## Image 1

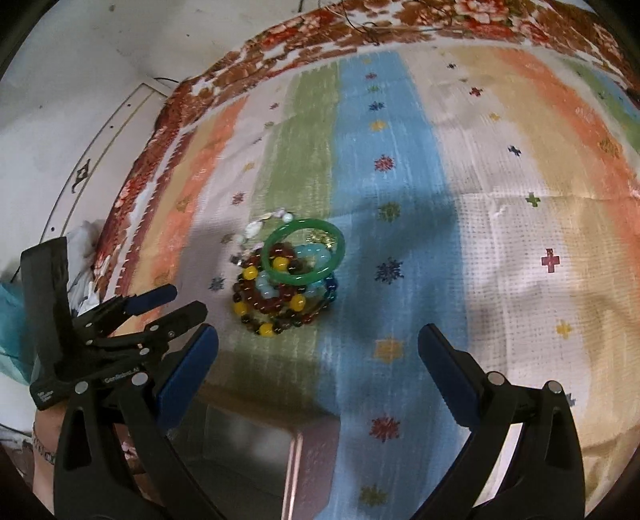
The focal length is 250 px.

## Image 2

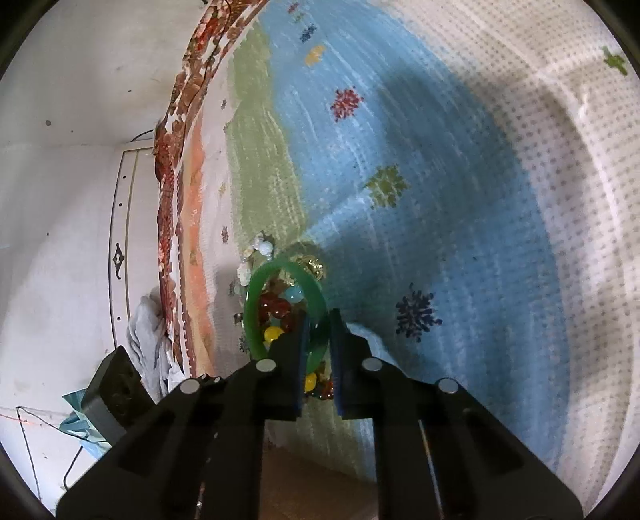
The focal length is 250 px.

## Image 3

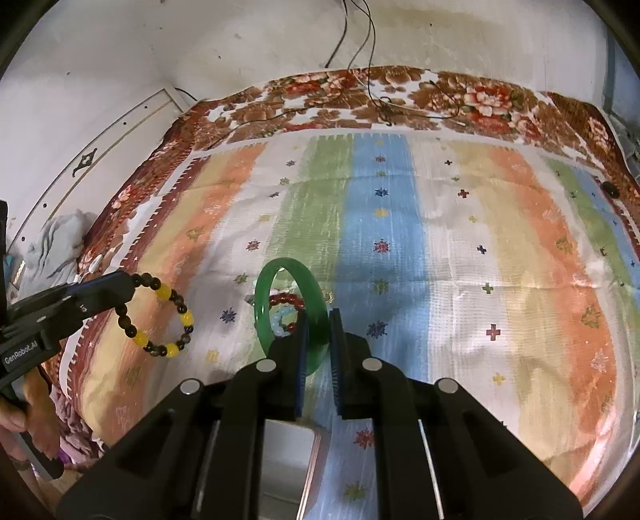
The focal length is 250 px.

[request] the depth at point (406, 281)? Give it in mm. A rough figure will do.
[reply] 285 mm
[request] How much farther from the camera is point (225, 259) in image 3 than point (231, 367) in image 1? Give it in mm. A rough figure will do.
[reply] 149 mm
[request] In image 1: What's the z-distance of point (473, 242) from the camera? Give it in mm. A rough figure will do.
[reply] 166 mm
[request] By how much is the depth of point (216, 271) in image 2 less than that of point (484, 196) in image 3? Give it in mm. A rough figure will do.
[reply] 65 mm
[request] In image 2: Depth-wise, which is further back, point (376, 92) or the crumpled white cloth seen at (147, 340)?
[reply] the crumpled white cloth seen at (147, 340)
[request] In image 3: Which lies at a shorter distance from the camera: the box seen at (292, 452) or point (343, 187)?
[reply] the box seen at (292, 452)
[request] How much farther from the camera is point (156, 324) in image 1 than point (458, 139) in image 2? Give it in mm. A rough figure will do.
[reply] 65 mm
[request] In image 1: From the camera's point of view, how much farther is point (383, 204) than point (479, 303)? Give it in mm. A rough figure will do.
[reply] 66 mm
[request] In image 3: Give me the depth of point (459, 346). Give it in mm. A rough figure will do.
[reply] 223 mm
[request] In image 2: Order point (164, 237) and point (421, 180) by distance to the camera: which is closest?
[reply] point (421, 180)
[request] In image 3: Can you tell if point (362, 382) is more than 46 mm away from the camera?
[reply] yes
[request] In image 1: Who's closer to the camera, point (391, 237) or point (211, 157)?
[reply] point (391, 237)
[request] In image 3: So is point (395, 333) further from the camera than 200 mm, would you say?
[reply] yes
